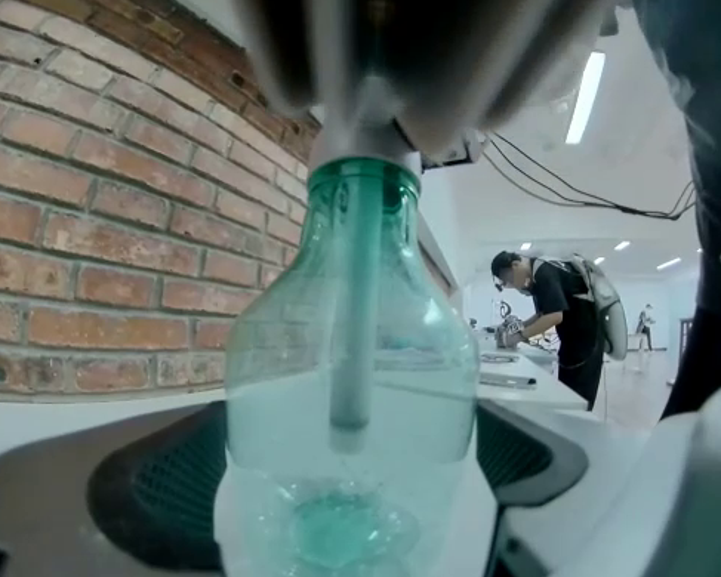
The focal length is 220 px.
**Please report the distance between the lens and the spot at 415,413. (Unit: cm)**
6.1 centimeters

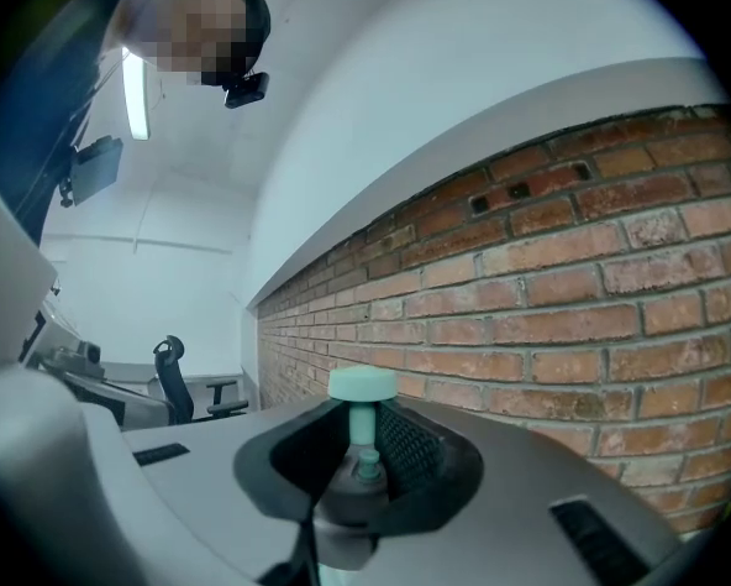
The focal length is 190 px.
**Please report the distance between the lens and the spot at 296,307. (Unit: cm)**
96.2 centimeters

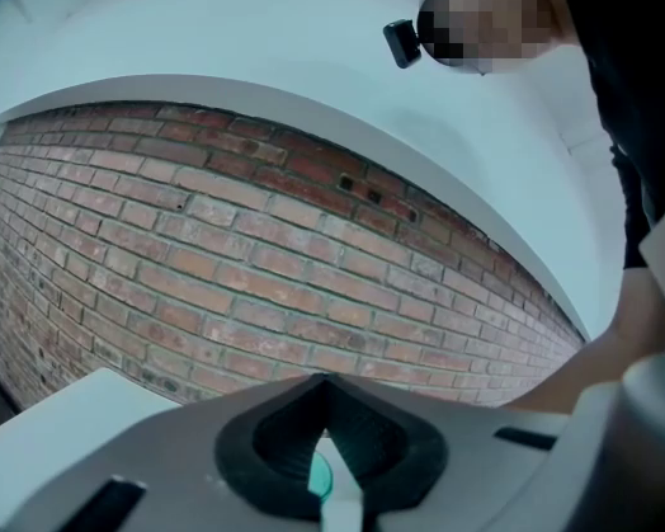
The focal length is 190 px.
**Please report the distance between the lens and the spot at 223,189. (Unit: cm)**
37.4 centimeters

